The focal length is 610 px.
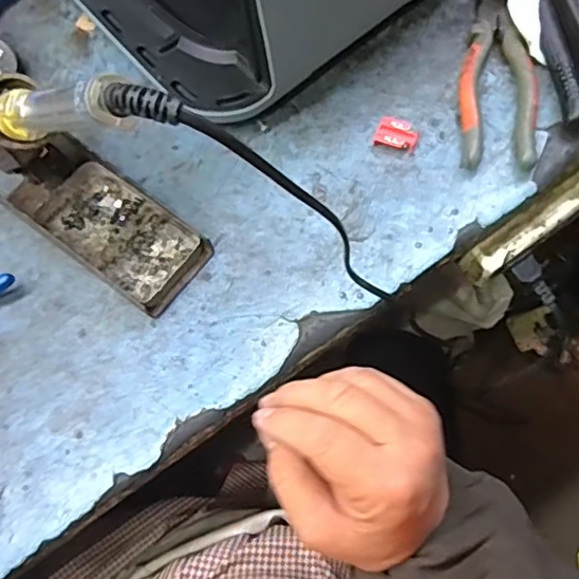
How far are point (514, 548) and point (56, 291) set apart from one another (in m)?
0.356

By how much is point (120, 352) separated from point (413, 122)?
0.928ft

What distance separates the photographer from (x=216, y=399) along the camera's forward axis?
41.4 centimetres

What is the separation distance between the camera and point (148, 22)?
510 millimetres

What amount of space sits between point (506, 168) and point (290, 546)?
0.340 meters

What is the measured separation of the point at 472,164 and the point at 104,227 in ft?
0.912

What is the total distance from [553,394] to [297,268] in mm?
936

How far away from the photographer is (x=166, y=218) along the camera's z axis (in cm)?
46.6

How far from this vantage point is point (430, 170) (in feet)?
1.521

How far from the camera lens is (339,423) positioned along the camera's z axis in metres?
0.307

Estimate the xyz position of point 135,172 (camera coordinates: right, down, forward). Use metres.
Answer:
(-0.119, -0.090, 0.493)

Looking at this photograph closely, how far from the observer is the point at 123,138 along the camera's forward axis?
0.513m

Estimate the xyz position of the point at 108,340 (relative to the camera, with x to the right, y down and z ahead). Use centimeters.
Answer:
(-12.8, 3.7, 44.3)

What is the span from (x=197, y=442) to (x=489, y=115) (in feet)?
1.089

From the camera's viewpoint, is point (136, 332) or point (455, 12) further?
point (455, 12)

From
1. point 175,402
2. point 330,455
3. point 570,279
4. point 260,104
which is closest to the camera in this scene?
point 330,455

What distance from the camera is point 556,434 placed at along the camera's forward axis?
1165 mm

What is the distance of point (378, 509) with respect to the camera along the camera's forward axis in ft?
0.952

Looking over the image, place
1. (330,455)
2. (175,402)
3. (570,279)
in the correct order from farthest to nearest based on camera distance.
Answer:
(570,279), (175,402), (330,455)

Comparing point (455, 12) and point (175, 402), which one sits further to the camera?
point (455, 12)

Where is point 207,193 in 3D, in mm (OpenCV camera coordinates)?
(-62, -72, 480)

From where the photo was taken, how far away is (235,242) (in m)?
0.462

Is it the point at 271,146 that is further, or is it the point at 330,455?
the point at 271,146
